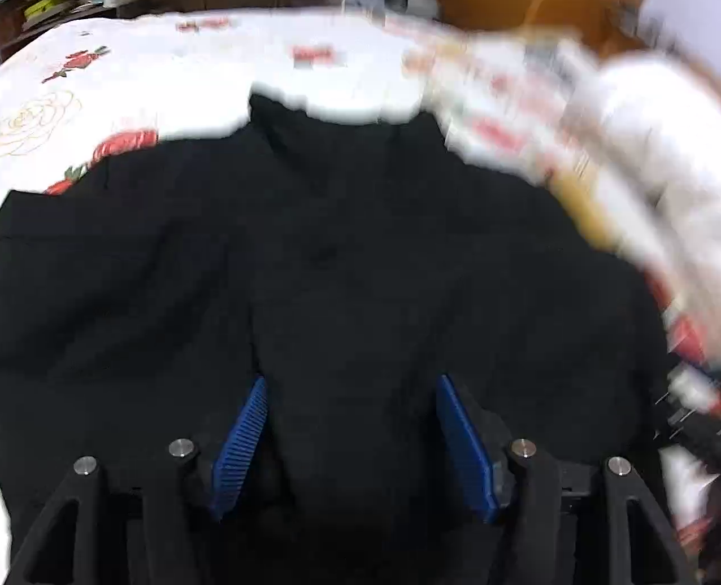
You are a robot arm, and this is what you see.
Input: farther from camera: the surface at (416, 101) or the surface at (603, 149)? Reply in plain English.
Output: Farther: the surface at (603, 149)
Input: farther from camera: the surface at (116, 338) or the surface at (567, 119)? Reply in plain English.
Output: Farther: the surface at (567, 119)
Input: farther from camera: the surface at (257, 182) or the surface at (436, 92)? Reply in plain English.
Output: Farther: the surface at (436, 92)
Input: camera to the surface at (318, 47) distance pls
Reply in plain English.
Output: Estimated at 56.1 cm.
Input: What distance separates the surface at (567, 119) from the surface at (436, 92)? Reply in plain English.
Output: About 41.3 cm apart.
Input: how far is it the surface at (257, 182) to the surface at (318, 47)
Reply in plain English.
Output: Best guess: 51.3 cm.
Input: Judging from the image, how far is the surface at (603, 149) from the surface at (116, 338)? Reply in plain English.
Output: I get 86.4 cm.
